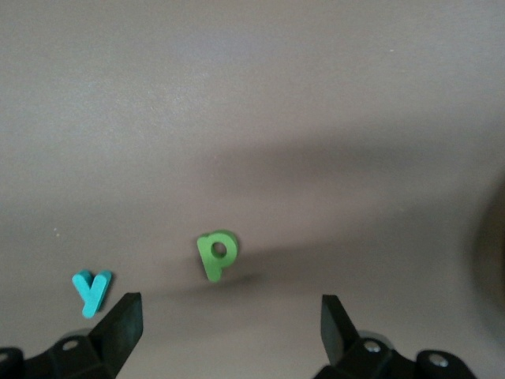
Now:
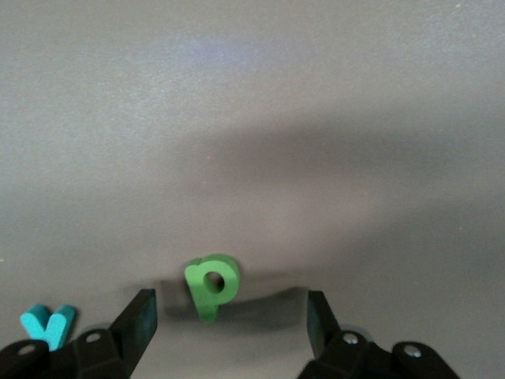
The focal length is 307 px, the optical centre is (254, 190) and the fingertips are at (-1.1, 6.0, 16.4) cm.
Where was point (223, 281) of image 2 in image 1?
[225, 249]
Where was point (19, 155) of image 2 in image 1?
[74, 155]
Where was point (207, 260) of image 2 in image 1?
[215, 234]
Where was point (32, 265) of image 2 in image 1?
[81, 239]
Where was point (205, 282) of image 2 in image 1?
[212, 249]
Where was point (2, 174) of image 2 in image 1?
[62, 170]
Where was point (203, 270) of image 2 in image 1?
[211, 240]
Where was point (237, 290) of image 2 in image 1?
[236, 257]
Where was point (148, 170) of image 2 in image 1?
[171, 166]
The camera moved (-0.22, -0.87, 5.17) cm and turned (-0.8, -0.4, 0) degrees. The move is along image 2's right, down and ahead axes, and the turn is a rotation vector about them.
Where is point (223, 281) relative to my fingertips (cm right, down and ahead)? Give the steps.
Match in image 1: (225, 249)
Lens distortion: small
Without the rotation = (225, 249) rotated by (0.8, 0.4, 0) degrees = (227, 245)
Shift in y = 245 − 281 = -36 px
Pixels from centre = 245 − 190 = 55 px
Depth = (focal length × move down − pixels from centre × move ahead) / shift = (307 × (-0.87) − 55 × 5.17) / (-36) = (-267.09 − 284.35) / (-36) = -551.44 / (-36) = 15.3 cm
Right of the camera = (x − centre x) × depth / focal length = (223 − 254) × 15.3 / 307 = -1.5 cm
Down from the camera = (y − centre y) × depth / focal length = (281 − 190) × 15.3 / 307 = 4.5 cm
Offset = (right, down, depth) − fingertips = (-1.5, 4.5, 15.3) − (-1.1, 6.0, 16.4) = (-0.4, -1.5, -1.1) cm
Between the fingers? maybe
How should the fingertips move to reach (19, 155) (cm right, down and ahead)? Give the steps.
Match in image 1: (74, 155)
Lens distortion: small
Without the rotation = (74, 155) rotated by (0.8, 0.4, 0) degrees = (77, 151)
Shift in x = 77 − 19 = 58 px
Pixels from centre = 77 − 254 = -177 px
Depth = (focal length × move right − pixels from centre × move ahead) / shift = (307 × (-0.22) − (-177) × 5.17) / 58 = (-67.54 − (-915.09)) / 58 = 847.55 / 58 = 14.6 cm
Right of the camera ≈ -11.4 cm
Down from the camera ≈ -1.7 cm
Offset = (right, down, depth) − fingertips = (-11.4, -1.7, 14.6) − (-1.1, 6.0, 16.4) = (-10.3, -7.7, -1.8) cm
Between the fingers? no
